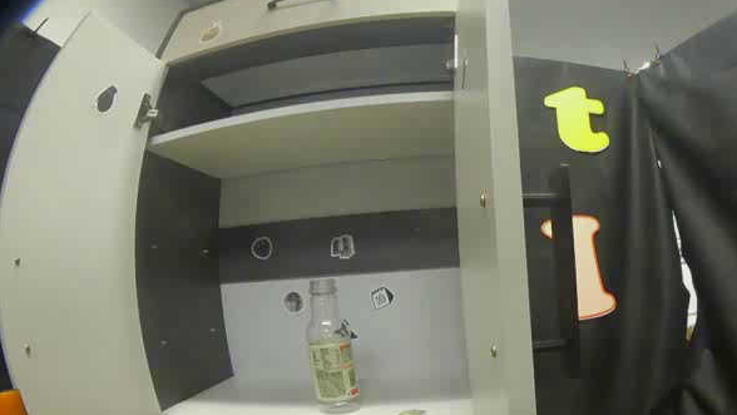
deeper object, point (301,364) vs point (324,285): Point (301,364).
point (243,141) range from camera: 63.1 cm.
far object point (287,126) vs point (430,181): Point (430,181).
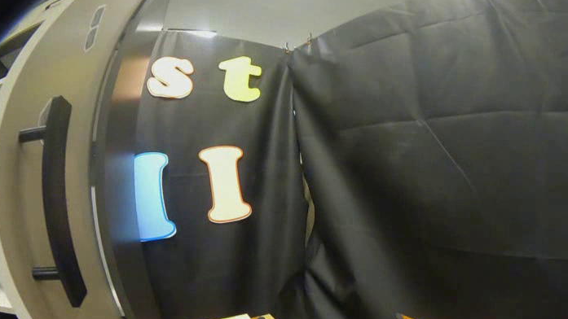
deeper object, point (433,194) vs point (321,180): Point (321,180).
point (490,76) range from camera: 46.8 cm.
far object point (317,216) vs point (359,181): Point (317,216).
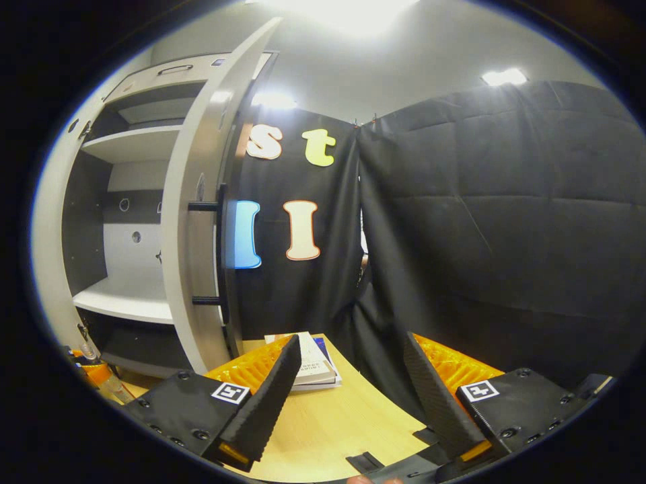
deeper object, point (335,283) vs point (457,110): Point (335,283).
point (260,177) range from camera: 93.0 cm.
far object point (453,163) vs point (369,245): Point (369,245).
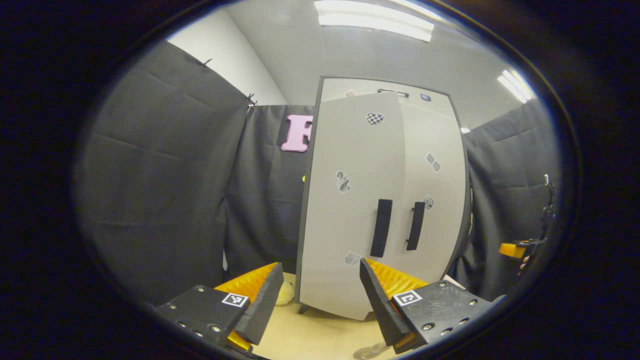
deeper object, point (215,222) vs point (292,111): Point (292,111).
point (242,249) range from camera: 90.5 cm.
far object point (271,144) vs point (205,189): Point (271,144).
